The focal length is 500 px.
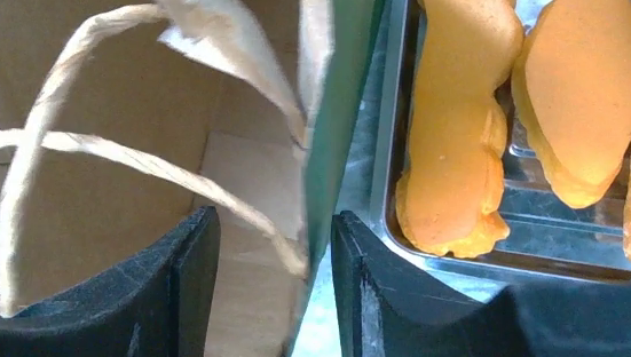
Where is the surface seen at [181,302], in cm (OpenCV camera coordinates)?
(-2.7, 2.5, 9.9)

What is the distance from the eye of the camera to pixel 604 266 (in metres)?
0.331

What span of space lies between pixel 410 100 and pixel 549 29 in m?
0.098

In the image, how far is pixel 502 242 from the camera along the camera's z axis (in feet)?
1.131

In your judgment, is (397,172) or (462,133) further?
(397,172)

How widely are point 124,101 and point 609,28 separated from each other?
272mm

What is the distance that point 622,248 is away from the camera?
12.88 inches

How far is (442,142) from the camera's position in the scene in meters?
0.319

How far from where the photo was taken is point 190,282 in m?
0.108

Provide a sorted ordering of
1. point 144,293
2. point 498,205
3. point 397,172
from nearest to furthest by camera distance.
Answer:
point 144,293
point 498,205
point 397,172

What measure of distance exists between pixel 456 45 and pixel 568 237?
5.78 inches

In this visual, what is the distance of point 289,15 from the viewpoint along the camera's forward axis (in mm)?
361

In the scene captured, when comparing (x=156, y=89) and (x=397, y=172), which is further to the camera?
(x=397, y=172)

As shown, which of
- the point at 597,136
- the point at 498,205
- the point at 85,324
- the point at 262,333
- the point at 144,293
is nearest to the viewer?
the point at 85,324

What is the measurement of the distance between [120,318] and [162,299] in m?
0.018

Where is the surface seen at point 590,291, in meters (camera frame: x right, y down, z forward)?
(0.019, 0.008, 0.036)

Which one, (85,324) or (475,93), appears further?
(475,93)

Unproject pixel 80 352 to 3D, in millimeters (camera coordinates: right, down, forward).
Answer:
(-26, 19, 54)

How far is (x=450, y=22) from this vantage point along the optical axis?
1.024 feet

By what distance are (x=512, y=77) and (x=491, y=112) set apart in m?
0.024

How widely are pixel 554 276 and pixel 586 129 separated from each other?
108mm

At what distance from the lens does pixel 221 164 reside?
38.5 centimetres

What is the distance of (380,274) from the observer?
93 millimetres
